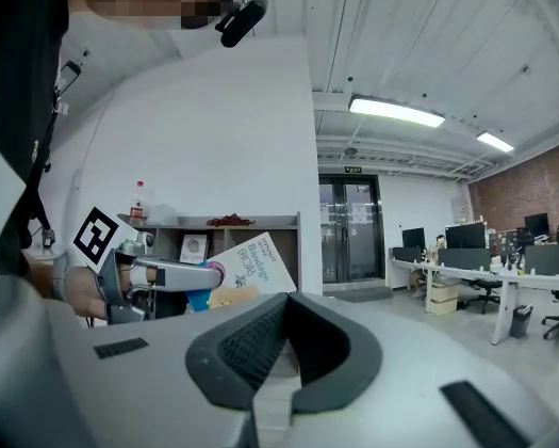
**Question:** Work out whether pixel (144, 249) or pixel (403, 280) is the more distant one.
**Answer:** pixel (403, 280)

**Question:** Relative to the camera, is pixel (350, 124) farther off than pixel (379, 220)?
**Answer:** nope

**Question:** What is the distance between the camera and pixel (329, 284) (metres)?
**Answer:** 3.27 metres

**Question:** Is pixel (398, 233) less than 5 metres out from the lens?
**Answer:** yep

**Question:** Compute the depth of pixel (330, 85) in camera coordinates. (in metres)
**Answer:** 1.46 metres

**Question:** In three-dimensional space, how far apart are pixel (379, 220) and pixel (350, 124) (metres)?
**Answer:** 2.25 metres

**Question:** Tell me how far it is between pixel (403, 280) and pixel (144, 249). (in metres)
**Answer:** 4.30 metres

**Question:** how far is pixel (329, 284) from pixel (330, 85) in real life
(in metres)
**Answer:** 3.45 metres

